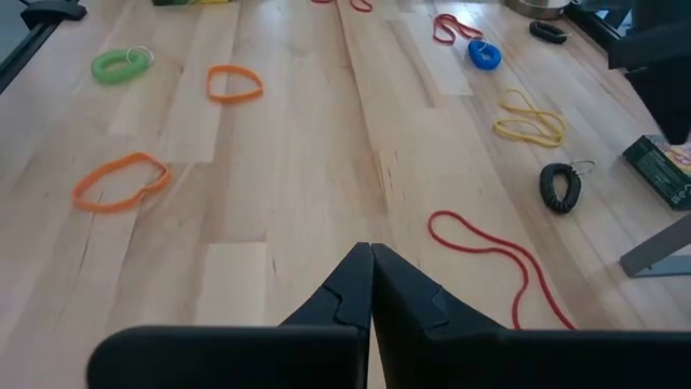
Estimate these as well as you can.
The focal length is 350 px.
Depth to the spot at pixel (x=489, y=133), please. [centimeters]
roughly 35.2 cm

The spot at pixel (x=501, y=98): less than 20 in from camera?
yes

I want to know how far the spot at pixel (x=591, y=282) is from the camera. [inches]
roughly 9.9 in

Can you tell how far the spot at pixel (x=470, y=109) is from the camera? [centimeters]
roughly 37.5 cm

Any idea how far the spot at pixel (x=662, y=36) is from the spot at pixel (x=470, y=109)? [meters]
roughly 0.165 m

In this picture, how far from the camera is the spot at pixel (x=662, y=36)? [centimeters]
roughly 22.8 cm

